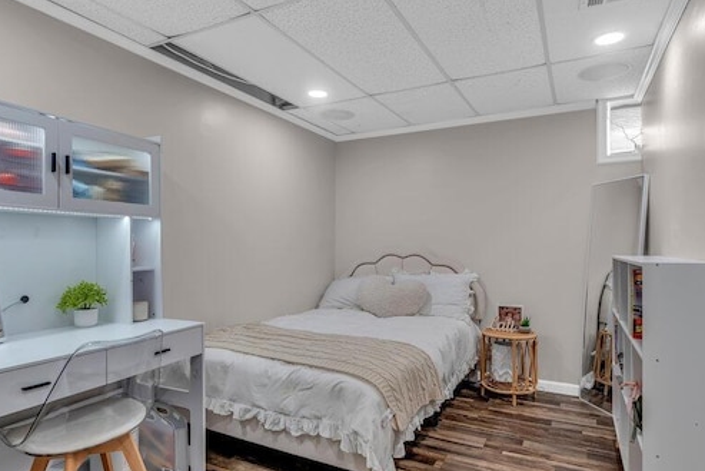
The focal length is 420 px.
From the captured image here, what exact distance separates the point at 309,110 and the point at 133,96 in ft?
5.00

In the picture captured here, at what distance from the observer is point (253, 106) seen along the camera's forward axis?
3697mm

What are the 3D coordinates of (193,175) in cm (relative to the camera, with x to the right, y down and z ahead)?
(-114, -43, 312)

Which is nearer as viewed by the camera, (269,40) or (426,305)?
(269,40)

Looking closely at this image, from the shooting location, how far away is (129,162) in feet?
8.18

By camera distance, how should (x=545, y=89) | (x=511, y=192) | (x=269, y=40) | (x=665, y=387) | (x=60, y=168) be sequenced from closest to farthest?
1. (x=665, y=387)
2. (x=60, y=168)
3. (x=269, y=40)
4. (x=545, y=89)
5. (x=511, y=192)

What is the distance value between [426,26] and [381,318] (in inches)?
92.0

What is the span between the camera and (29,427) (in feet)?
5.81

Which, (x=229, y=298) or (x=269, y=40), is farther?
(x=229, y=298)

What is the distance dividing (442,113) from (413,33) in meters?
1.50

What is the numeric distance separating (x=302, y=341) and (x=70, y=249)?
4.68 feet

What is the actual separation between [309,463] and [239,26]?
2.58m

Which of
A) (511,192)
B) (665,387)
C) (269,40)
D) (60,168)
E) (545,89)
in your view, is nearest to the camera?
(665,387)

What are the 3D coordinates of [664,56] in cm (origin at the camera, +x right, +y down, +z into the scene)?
(191, -109, 254)

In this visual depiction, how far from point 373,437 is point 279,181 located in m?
2.60

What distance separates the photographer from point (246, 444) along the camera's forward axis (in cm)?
274

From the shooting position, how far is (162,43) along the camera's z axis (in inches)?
107

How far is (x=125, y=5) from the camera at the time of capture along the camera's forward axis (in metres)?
2.29

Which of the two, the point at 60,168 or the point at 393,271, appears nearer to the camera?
the point at 60,168

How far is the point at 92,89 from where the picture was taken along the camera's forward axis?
8.32 ft

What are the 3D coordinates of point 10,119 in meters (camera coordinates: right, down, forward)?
(-1.49, -0.50, 1.94)

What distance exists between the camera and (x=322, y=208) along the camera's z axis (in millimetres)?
4614

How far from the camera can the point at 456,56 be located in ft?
9.12
